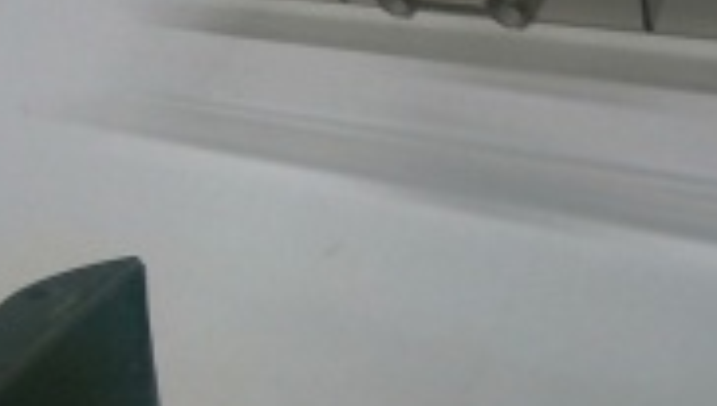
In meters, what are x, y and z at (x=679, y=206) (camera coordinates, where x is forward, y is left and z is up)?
(0.177, -0.069, -0.001)

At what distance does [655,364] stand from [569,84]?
77 mm

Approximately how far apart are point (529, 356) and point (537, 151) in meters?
0.052

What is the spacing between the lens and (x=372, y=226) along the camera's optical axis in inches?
7.98

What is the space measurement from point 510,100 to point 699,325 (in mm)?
76

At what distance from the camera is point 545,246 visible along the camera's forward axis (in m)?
0.183

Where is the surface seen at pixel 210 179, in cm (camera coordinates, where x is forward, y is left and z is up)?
(23.0, 3.7, 0.6)

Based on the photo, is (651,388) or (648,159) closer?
(651,388)

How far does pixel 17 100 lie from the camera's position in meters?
0.277

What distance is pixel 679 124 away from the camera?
0.189 meters

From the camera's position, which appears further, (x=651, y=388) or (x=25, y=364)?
(x=651, y=388)

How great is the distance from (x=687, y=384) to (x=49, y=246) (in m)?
0.164

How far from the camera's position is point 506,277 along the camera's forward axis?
182 mm

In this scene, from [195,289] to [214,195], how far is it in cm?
2.8

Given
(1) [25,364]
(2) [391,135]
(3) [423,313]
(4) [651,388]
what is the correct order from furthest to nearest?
(2) [391,135]
(3) [423,313]
(4) [651,388]
(1) [25,364]

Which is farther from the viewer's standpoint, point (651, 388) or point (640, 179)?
point (640, 179)

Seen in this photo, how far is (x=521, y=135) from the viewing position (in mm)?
203

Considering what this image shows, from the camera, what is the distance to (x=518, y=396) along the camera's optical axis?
16.6 cm

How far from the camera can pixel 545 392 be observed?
16.5 centimetres

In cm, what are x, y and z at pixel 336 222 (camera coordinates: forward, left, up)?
(20.7, 0.4, -0.5)

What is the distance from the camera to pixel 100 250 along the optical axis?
22.8 centimetres

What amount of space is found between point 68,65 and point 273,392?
5.57 inches

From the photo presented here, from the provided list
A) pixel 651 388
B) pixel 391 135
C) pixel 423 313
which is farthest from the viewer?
pixel 391 135
